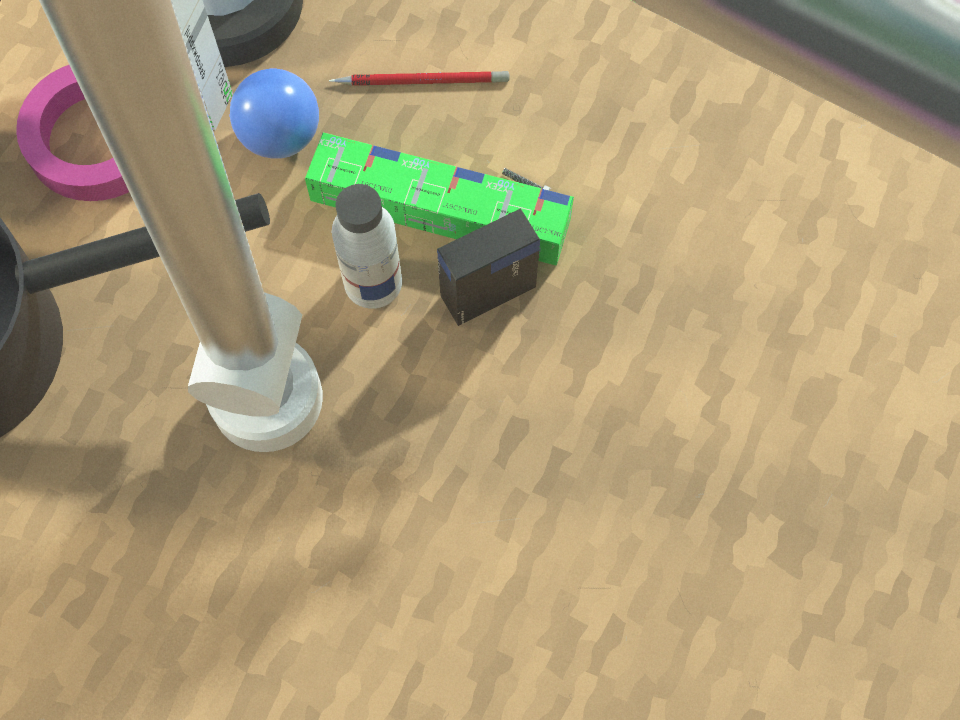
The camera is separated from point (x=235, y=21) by 39.5 inches.
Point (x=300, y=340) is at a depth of 37.2 inches.
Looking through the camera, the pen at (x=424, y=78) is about 40.0 inches away.
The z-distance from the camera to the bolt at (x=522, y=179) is 38.8 inches.
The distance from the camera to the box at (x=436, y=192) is 37.3 inches.
